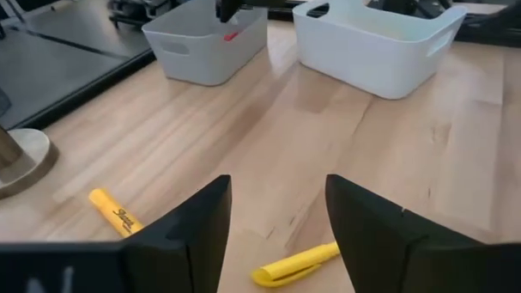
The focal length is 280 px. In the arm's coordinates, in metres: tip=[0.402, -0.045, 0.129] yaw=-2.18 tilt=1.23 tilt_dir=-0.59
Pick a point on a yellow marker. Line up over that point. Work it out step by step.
Yellow marker: pixel (281, 272)
Going straight down, the gripper lands: below the image
Gap right in the image ≈ 0.002 m
Gap up in the image ≈ 0.025 m
Image right, in the arm's axes = (cos(yaw), sin(yaw)) = (cos(-2.18), sin(-2.18)) = (-0.572, -0.820)
Image up, in the arm's axes = (-sin(yaw), cos(yaw)) = (0.820, -0.572)
Move = gap right × image right + gap up × image up = 0.002 × (-0.572, -0.820) + 0.025 × (0.820, -0.572) = (0.019, -0.016) m
New position = tip + move = (0.402, -0.045) + (0.019, -0.016) = (0.421, -0.061) m
Length of the move = √(0.019² + (-0.016)²) = 0.025 m
Already lined up (within 0.02 m)? 0.025 ≥ 0.02, so no
